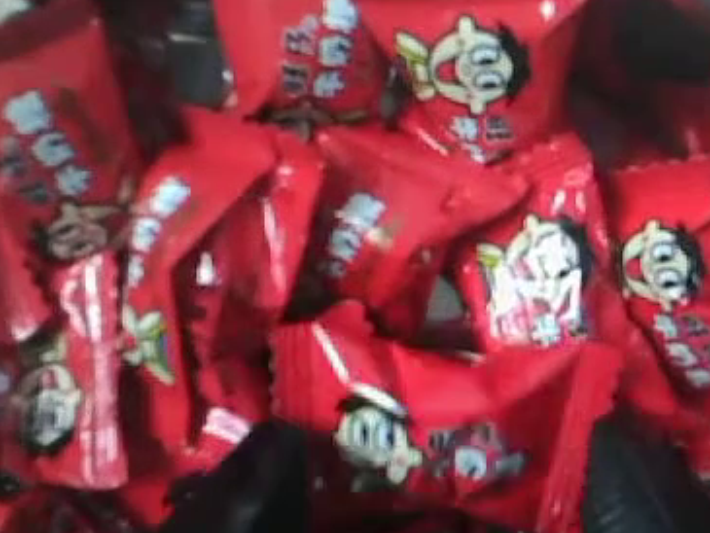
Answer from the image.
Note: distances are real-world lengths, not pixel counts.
Pixel (592, 353) and pixel (28, 131): distance? 7 centimetres.
How far from the camera would you say pixel (592, 353) is? 11 centimetres.
Can you estimate how far pixel (689, 92) is from pixel (249, 294)? 6 centimetres.
Give me the range from the camera to pixel (59, 18). 11 centimetres.
For the log: distance between pixel (74, 271) and pixel (59, 18)? 3 centimetres.
